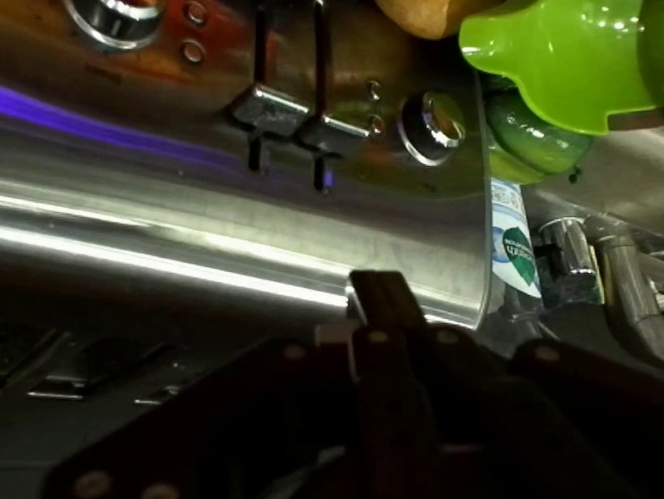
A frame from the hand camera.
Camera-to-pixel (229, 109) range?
Estimated at 238 mm.
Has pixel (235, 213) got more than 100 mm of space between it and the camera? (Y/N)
Y
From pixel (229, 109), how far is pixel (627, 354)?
Straight line: 660 mm.
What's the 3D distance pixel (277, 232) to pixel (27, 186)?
Around 99 mm, point to point.
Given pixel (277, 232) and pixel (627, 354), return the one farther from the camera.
Pixel (627, 354), by depth.
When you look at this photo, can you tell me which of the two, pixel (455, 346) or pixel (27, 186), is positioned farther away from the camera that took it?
Pixel (27, 186), it's more distant.
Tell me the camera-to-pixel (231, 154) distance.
238 mm from the camera.
